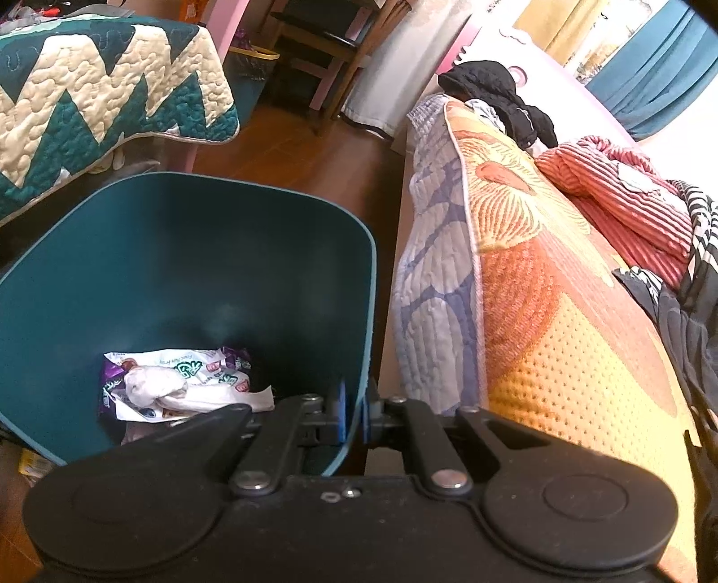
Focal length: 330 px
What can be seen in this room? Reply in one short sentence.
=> There is a bin with trash in it, a bed with a patterned cover, heaped clothes, curtains, a chair and a zigzag-patterned quilted cloth.
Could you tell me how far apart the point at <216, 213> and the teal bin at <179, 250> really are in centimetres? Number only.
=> 4.7
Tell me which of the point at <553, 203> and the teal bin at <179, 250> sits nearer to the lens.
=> teal bin at <179, 250>
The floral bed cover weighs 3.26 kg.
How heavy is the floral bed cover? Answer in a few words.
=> 3.26 kg
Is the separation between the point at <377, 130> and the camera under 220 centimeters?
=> yes
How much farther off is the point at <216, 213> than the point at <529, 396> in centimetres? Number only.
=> 9.9
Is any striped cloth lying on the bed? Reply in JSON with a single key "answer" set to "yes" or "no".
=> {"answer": "yes"}
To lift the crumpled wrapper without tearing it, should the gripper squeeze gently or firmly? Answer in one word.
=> Gently
